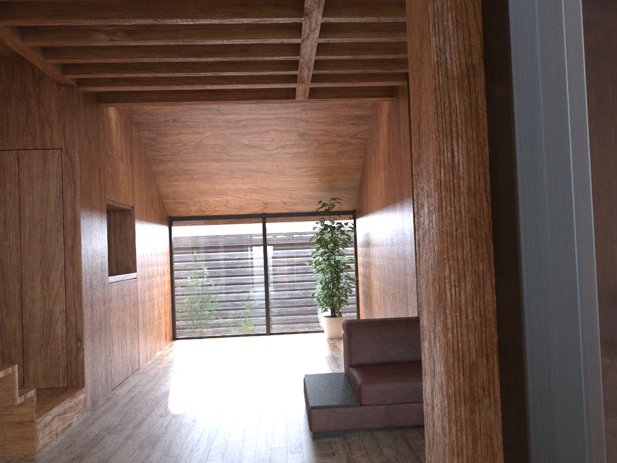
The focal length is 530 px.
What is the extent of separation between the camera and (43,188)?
3751 millimetres

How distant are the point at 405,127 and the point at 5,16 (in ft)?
8.70

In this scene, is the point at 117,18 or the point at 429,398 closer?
the point at 429,398

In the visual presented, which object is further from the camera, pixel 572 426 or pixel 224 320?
pixel 224 320

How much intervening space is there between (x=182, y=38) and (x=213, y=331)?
4444 mm

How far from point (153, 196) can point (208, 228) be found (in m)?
1.02

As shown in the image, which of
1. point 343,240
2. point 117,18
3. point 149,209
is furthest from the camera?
point 343,240

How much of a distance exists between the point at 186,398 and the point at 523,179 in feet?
12.8

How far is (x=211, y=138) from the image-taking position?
18.5 feet

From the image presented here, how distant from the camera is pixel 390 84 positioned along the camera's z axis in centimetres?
404

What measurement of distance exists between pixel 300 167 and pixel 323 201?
73 cm

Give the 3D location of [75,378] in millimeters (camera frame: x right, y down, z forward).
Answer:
(-1690, 1006, 3728)

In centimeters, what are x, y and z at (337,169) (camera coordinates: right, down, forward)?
(23, -76, 621)

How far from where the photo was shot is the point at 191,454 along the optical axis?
9.39ft

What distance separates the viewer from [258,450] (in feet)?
9.43

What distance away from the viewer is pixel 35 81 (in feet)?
12.4

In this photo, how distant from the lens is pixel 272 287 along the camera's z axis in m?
6.85

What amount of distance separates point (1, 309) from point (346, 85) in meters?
2.94

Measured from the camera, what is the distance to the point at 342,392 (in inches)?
129

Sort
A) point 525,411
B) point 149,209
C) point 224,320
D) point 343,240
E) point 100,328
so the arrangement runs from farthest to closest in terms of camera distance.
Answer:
point 224,320 > point 343,240 > point 149,209 > point 100,328 > point 525,411

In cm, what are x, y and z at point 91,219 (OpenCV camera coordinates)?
(-168, -12, 399)

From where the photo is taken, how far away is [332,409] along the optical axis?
9.89 ft

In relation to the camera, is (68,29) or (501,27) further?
(68,29)
